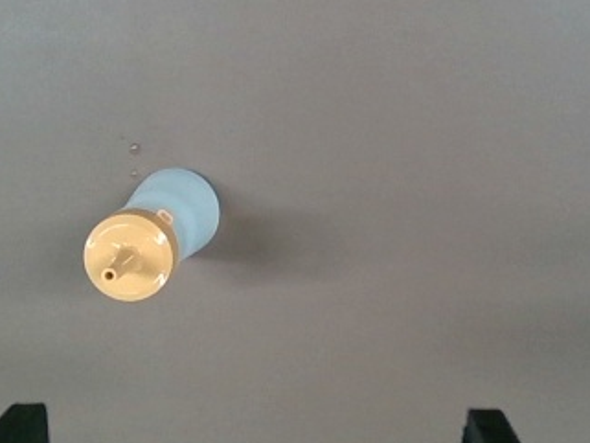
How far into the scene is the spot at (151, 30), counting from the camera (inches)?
22
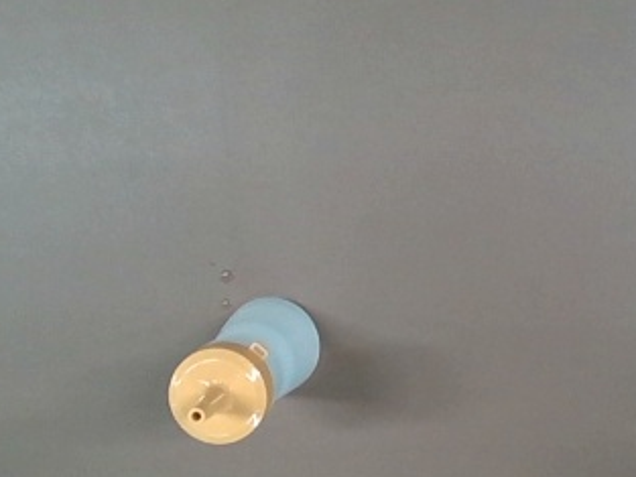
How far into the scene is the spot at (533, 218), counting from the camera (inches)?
21
